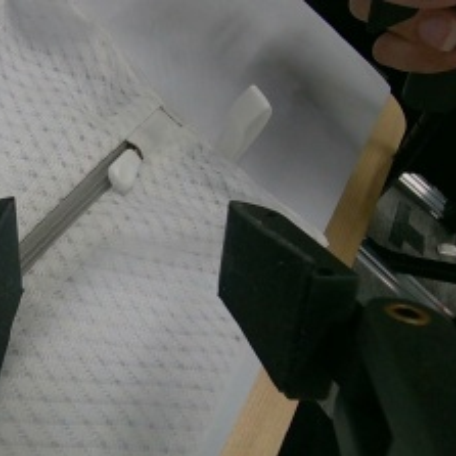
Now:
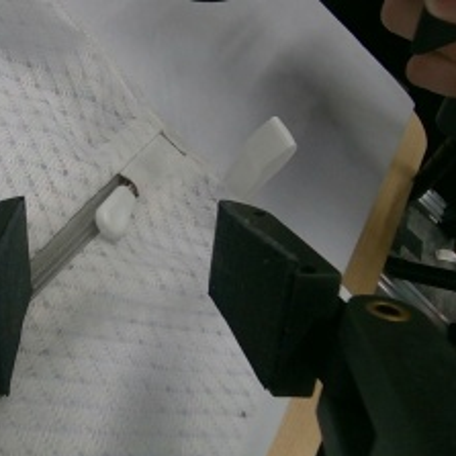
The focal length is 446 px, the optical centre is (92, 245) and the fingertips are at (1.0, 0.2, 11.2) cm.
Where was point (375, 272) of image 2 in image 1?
[355, 241]
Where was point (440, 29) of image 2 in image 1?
[390, 10]
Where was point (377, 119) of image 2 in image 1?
[356, 102]
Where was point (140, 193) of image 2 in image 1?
[145, 156]
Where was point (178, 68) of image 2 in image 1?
[175, 56]
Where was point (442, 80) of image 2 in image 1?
[402, 58]
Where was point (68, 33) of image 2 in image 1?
[81, 25]
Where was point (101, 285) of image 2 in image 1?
[114, 225]
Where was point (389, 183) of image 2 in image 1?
[369, 157]
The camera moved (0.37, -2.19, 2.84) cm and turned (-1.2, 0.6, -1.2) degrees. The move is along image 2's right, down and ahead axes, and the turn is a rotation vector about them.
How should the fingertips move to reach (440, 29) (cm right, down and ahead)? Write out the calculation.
Match in image 1: (390, 10)
Lens distortion: small
Corrected for the turn = (390, 10) rotated by (1.2, -0.6, 1.2) degrees = (392, 6)
Parallax in x = 392 - 440 = -48 px
Pixels from centre = 392 - 92 = 300 px
Depth = (focal length * move right - pixels from centre * move ahead) / parallax = (446 * 0.37 - 300 * 2.84) / (-48) = (165.02 - 852) / (-48) = -686.98 / (-48) = 14.3 cm
Right of the camera ~ 11.3 cm
Down from the camera ~ -7.0 cm
Offset = (right, down, depth) - fingertips = (11.3, -7.0, 14.3) - (1.0, 0.2, 11.2) = (10.3, -7.2, 3.1) cm
Would the fingertips close on that exact spot? no
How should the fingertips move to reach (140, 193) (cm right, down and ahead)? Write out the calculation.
Match in image 1: (145, 156)
Lens distortion: small
Corrected for the turn = (145, 156) rotated by (1.2, -0.6, 1.2) degrees = (142, 147)
Parallax in y = 147 - 193 = -46 px
Pixels from centre = 147 - 245 = -98 px
Depth = (focal length * move down - pixels from centre * move ahead) / parallax = (446 * (-2.19) - (-98) * 2.84) / (-46) = (-976.74 - (-278.32)) / (-46) = -698.42 / (-46) = 15.2 cm
Right of the camera = (x - centre x) * depth / focal length = (140 - 92) * 15.2 / 446 = 1.6 cm
Down from the camera = (y - centre y) * depth / focal length = (193 - 245) * 15.2 / 446 = -1.8 cm
Offset = (right, down, depth) - fingertips = (1.6, -1.8, 15.2) - (1.0, 0.2, 11.2) = (0.6, -2.0, 4.0) cm
Would the fingertips close on that exact spot? no
